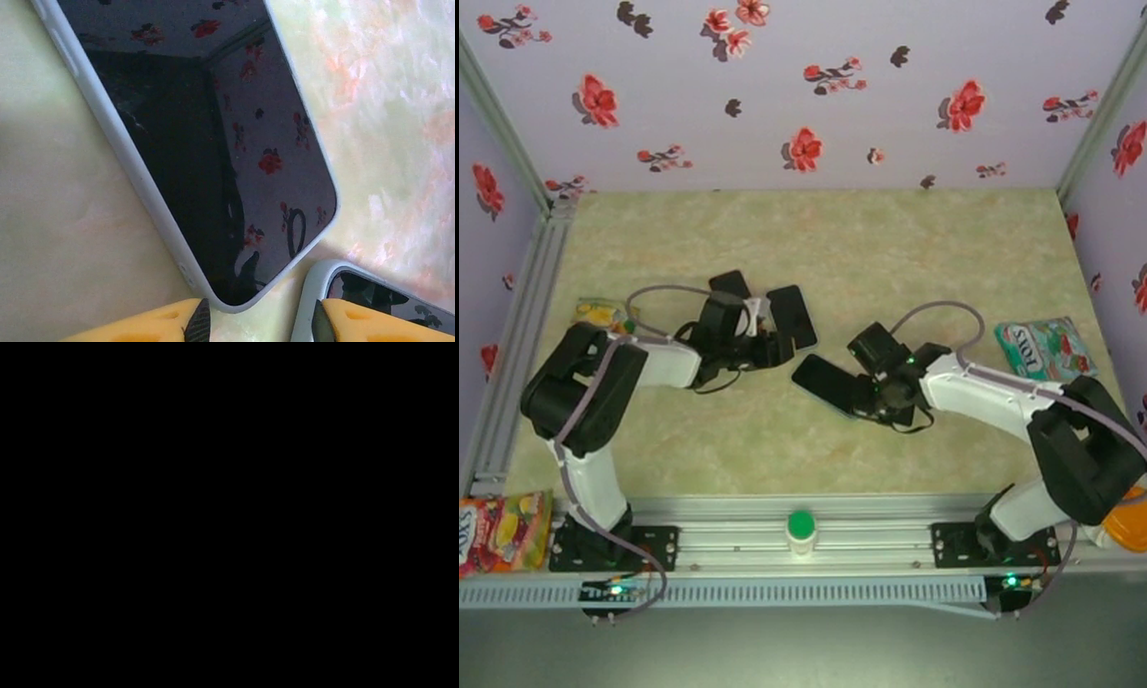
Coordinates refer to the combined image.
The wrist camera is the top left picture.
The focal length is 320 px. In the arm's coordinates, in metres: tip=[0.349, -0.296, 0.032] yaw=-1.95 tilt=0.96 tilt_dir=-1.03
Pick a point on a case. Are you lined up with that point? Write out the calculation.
Case: pixel (211, 146)
Spot straight below the gripper: (247, 291)
Error right in the picture: about -0.016 m
Error up in the picture: about 0.043 m
Picture right, in the arm's axes = (cos(yaw), sin(yaw)) = (cos(-1.95), sin(-1.95)) = (-0.370, -0.929)
Picture up, in the arm's axes = (-sin(yaw), cos(yaw)) = (0.929, -0.370)
Move = error right * picture right + error up * picture up = -0.016 * (-0.370, -0.929) + 0.043 * (0.929, -0.370) = (0.046, -0.001) m
New position = tip + move = (0.349, -0.296) + (0.046, -0.001) = (0.395, -0.297) m
Length of the move = sqrt(0.046^2 + (-0.001)^2) = 0.046 m
Lined up (within 0.02 m)? 0.046 >= 0.02, so no
